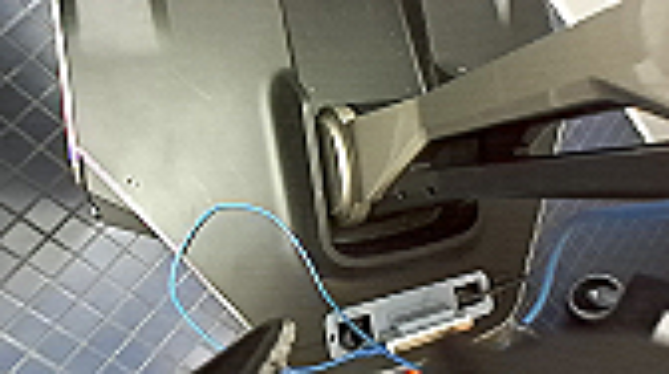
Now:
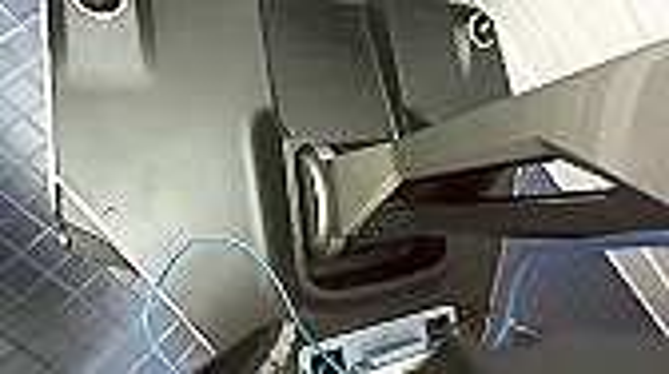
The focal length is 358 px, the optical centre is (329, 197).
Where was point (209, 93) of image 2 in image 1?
[224, 56]
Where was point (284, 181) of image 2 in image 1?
[304, 145]
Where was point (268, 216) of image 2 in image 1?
[290, 183]
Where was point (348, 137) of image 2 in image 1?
[371, 97]
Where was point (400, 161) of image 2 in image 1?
[426, 117]
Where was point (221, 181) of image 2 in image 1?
[240, 148]
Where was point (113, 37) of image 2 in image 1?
[122, 1]
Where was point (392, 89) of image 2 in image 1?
[419, 43]
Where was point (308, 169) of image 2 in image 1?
[328, 131]
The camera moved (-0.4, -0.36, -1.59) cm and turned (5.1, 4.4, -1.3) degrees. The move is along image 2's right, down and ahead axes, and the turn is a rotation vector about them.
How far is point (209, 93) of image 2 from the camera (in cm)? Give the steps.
Match in image 1: (224, 56)
Lens distortion: small
With the camera's turn undone = (224, 56) rotated by (-5.1, -4.4, 1.3) degrees = (200, 86)
Shift in x = 200 - 209 = -9 px, too small to triangulate
Estimated depth ≈ 40.0 cm
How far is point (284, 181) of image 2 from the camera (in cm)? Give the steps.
Match in image 1: (304, 145)
Lens distortion: small
With the camera's turn undone = (304, 145) rotated by (-5.1, -4.4, 1.3) degrees = (277, 176)
Shift in x = 277 - 284 = -7 px, too small to triangulate
Estimated depth ≈ 37.9 cm
